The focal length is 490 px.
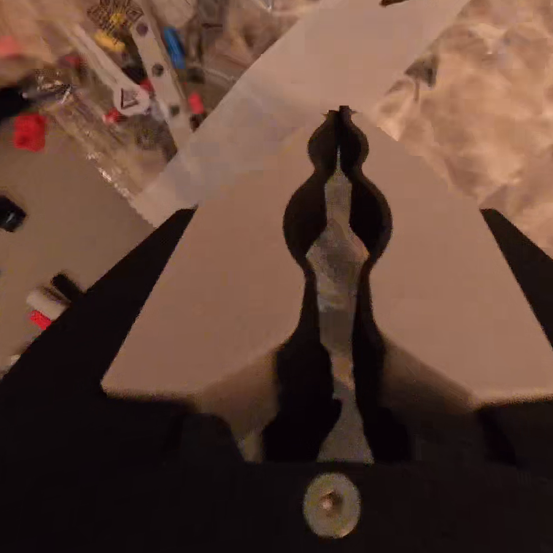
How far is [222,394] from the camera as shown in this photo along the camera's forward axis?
0.233 feet

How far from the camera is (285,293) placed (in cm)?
8.1

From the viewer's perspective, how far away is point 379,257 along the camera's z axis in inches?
3.32

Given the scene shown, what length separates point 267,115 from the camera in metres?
0.181

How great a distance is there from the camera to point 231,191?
0.329 ft

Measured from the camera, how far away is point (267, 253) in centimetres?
8.7

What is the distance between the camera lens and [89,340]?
0.078 m

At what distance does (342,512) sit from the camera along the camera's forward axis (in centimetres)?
5.9

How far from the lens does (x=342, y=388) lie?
196 mm
